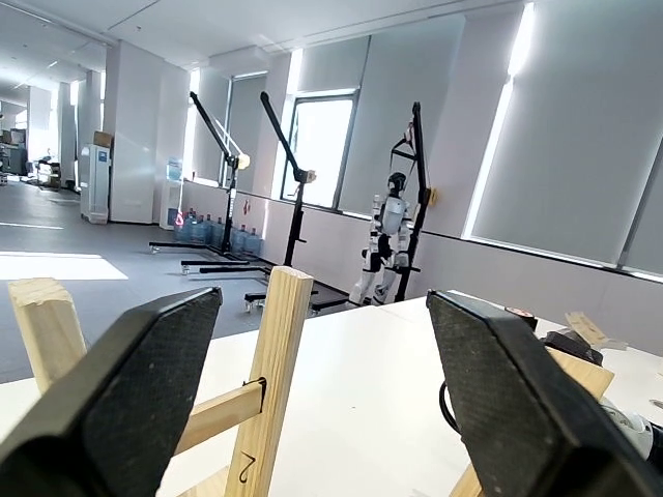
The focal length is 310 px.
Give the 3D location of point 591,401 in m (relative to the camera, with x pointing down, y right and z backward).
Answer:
(0.022, 0.043, -0.052)

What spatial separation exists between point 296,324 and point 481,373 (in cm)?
13.0

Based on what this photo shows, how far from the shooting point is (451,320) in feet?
0.272

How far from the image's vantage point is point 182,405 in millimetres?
78

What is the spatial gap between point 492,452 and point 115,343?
7.9 centimetres

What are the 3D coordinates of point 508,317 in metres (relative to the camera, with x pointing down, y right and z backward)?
(0.010, 0.039, -0.070)

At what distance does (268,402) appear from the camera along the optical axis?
0.635 ft

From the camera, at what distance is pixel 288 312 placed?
0.604ft

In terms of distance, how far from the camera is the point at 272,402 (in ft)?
0.635

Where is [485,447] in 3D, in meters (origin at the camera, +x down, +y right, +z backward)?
(0.038, 0.033, -0.068)

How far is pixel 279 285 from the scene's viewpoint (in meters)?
0.184

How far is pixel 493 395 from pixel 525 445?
1.1 centimetres

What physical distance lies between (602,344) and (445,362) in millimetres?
1193

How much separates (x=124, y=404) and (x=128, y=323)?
1.6 cm

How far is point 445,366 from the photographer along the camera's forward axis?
88 mm

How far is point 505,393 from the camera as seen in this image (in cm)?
6.1

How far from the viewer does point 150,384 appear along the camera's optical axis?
6.4 cm
